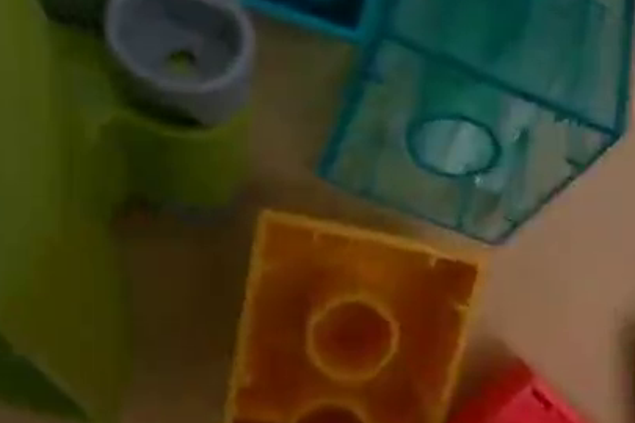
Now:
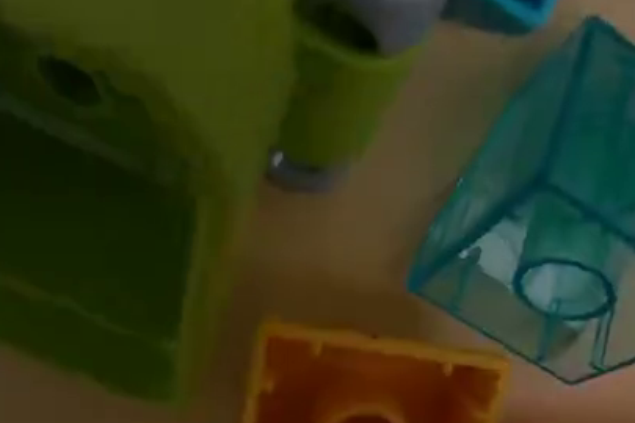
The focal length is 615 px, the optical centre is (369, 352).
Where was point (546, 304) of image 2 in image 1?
[452, 169]
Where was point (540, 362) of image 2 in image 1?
[465, 230]
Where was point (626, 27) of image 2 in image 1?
out of view
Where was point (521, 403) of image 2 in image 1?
hidden
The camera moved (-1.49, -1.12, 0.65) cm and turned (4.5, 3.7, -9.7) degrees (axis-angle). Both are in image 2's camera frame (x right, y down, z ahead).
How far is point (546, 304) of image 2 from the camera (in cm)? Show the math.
In image 1: (452, 169)
Lens distortion: small
With the camera's turn undone = (452, 169) rotated by (-4.5, -3.7, 9.7) degrees = (436, 234)
Shift in x = 436 - 546 = -110 px
Pixels from centre = 436 - 369 = 67 px
Depth = (focal length * move right - pixels from centre * move ahead) / shift = (615 * (-1.49) - 67 * 0.65) / (-110) = (-916.35 - 43.55) / (-110) = -959.9 / (-110) = 8.7 cm
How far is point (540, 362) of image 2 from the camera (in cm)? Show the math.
In image 1: (465, 230)
Lens distortion: small
With the camera's turn undone = (465, 230) rotated by (-4.5, -3.7, 9.7) degrees = (439, 294)
Shift in x = 439 - 540 = -101 px
Pixels from centre = 439 - 369 = 70 px
Depth = (focal length * move right - pixels from centre * move ahead) / shift = (615 * (-1.49) - 70 * 0.65) / (-101) = (-916.35 - 45.5) / (-101) = -961.85 / (-101) = 9.5 cm
